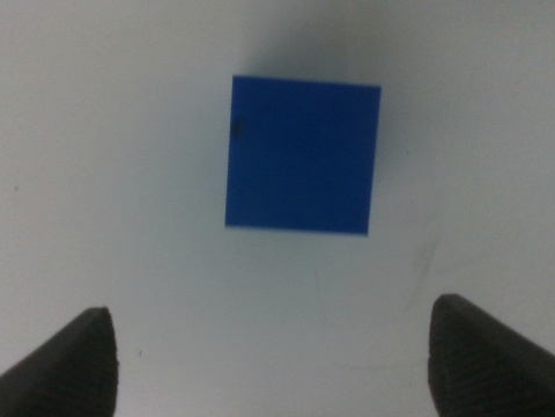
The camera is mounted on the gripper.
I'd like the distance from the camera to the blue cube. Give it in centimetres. 17.0 centimetres
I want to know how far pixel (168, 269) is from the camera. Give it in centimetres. 22.7 centimetres
